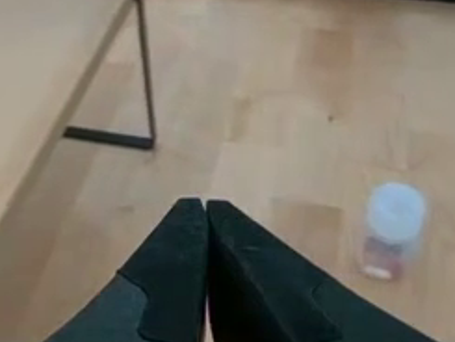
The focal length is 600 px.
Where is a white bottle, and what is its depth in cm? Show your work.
Position in the image: (398, 201)
Endpoints: (366, 227), (421, 236)
Span in pixels = √((421 - 366)² + (236 - 227)²) = 56 px
Actual span ≈ 3.1 cm
Distance from the camera = focal length · actual span / span in pixels = 600 · 3.1 / 56 = 33.2 cm
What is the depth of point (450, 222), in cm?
40.5
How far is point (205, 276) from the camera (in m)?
0.08
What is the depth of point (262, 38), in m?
0.57
